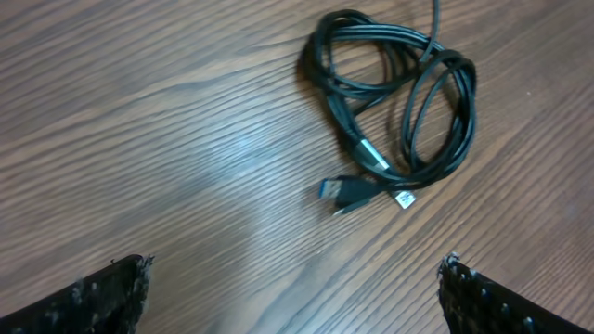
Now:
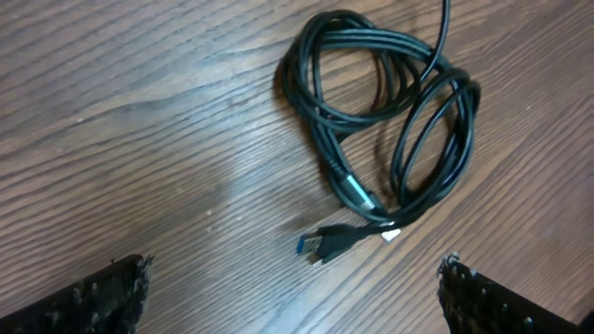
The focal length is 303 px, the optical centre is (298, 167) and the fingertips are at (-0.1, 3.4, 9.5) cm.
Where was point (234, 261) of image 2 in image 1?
[263, 219]
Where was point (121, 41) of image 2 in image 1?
[176, 38]
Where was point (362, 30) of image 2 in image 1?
[366, 25]
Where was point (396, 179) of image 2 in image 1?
[406, 146]
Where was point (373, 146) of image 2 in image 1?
[384, 123]
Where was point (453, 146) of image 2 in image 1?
[458, 124]
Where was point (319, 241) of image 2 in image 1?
[339, 185]
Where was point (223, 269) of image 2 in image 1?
[253, 226]
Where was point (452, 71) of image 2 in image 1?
[445, 52]
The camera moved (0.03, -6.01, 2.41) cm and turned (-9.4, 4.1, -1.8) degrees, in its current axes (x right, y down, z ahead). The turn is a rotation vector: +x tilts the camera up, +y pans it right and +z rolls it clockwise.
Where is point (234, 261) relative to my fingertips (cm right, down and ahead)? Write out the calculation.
In image 1: (263, 219)
Lens distortion: small
Corrected for the turn = (263, 219) rotated by (9.4, -4.1, 1.8) degrees = (241, 168)
Shift in y = 168 − 261 = -93 px
Pixels from centre = 168 − 167 = 1 px
Depth = (focal length × move down − pixels from centre × move ahead) ÷ shift = (303 × (-6.01) − 1 × 2.41) ÷ (-93) = (-1821.03 − 2.41) ÷ (-93) = -1823.44 ÷ (-93) = 19.6 cm
Right of the camera = (x − centre x) × depth ÷ focal length = (234 − 298) × 19.6 ÷ 303 = -4.1 cm
Down from the camera = (y − centre y) × depth ÷ focal length = (261 − 167) × 19.6 ÷ 303 = 6.1 cm
Offset = (right, down, depth) − fingertips = (-4.1, 6.1, 19.6) − (-0.1, 3.4, 9.5) = (-4.0, 2.7, 10.1) cm
Between the fingers? no
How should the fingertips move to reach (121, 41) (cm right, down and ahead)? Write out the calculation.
In image 1: (176, 38)
Lens distortion: small
Corrected for the turn = (176, 38) rotated by (9.4, -4.1, 1.8) degrees = (143, -36)
Shift in y = -36 − 41 = -77 px
Pixels from centre = -36 − 167 = -203 px
Depth = (focal length × move down − pixels from centre × move ahead) ÷ shift = (303 × (-6.01) − (-203) × 2.41) ÷ (-77) = (-1821.03 − (-489.23)) ÷ (-77) = -1331.8 ÷ (-77) = 17.3 cm
Right of the camera = (x − centre x) × depth ÷ focal length = (121 − 298) × 17.3 ÷ 303 = -10.1 cm
Down from the camera = (y − centre y) × depth ÷ focal length = (41 − 167) × 17.3 ÷ 303 = -7.2 cm
Offset = (right, down, depth) − fingertips = (-10.1, -7.2, 17.3) − (-0.1, 3.4, 9.5) = (-10.0, -10.6, 7.8) cm
Between the fingers? no
